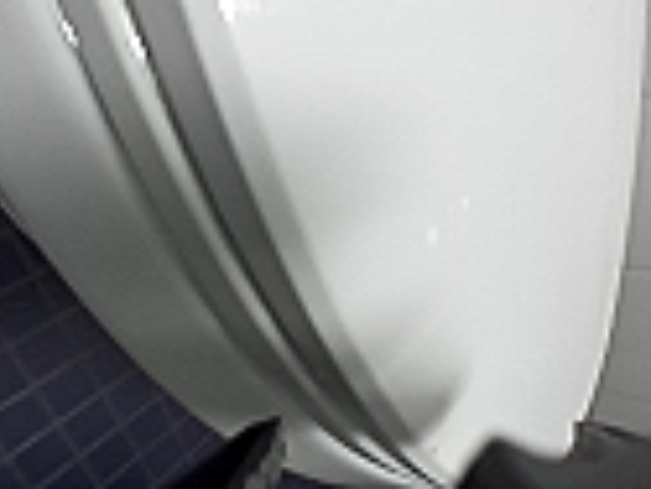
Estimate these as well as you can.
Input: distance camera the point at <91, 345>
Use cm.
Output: Approx. 53 centimetres.
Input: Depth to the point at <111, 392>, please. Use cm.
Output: Approx. 55 centimetres.
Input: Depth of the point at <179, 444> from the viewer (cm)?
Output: Approx. 62 centimetres.
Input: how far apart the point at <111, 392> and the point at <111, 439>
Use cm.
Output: Approx. 6 centimetres.
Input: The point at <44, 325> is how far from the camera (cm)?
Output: Approx. 50 centimetres.
